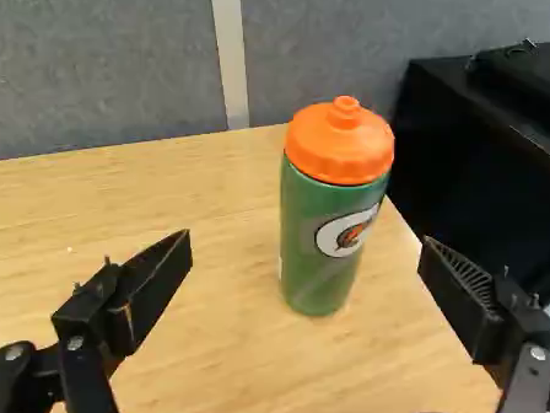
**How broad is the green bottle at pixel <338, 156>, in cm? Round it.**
7 cm.

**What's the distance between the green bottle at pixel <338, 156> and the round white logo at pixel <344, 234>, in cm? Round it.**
6 cm.

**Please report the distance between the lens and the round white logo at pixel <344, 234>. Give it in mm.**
203 mm.

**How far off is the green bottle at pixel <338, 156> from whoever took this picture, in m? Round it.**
0.17 m.

